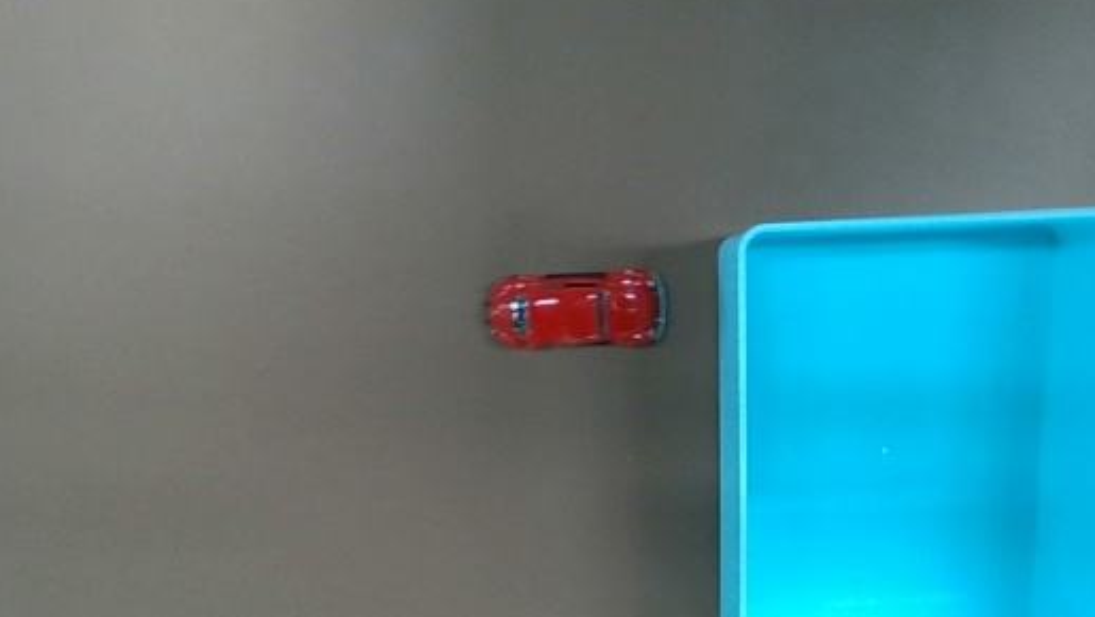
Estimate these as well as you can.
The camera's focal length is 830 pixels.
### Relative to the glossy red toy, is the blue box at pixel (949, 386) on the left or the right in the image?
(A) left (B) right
B

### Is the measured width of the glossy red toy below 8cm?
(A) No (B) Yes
B

